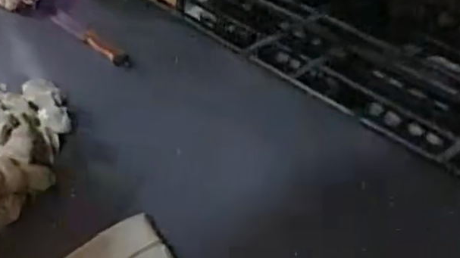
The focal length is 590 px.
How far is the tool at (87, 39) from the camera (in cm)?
107.1
